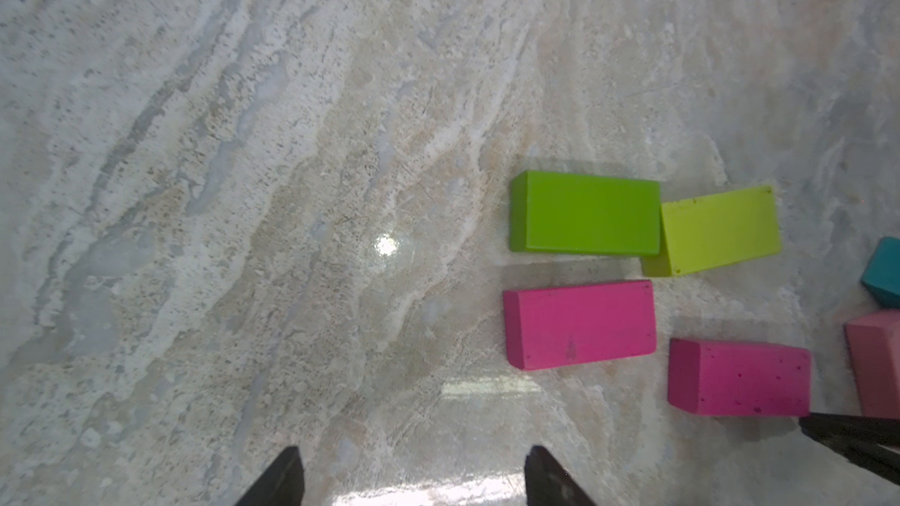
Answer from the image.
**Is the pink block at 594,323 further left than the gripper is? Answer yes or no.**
No

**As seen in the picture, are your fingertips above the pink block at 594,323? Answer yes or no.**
No

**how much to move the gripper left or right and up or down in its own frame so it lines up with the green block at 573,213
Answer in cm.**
6.2 cm right, 4.0 cm up

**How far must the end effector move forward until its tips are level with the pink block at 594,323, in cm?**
Roughly 5.2 cm

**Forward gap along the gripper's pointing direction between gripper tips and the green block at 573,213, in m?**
Roughly 0.070 m

